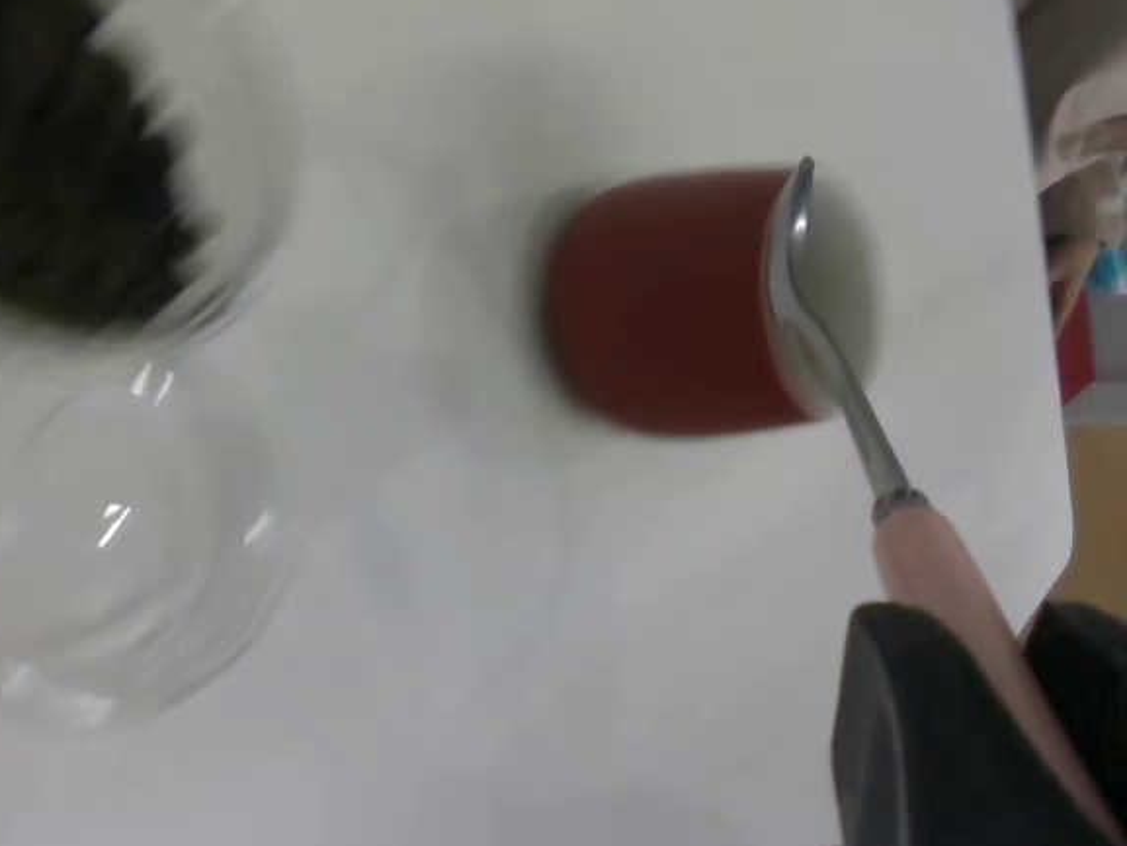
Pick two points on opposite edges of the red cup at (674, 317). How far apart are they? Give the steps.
True size ≈ 8.2 cm
Endpoints: (663, 178), (684, 435)
Size in pixels = √((684 − 663)² + (435 − 178)²) = 258 px
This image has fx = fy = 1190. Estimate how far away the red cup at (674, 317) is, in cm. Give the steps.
Distance = focal length × true size / size in pixels = 1190 × 8.2 / 258 = 37.8 cm
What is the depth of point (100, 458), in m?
0.272
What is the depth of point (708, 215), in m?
0.358
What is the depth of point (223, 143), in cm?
30.3
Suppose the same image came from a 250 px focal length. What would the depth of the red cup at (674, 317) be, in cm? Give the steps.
Distance = focal length × true size / size in pixels = 250 × 8.2 / 258 = 7.9 cm
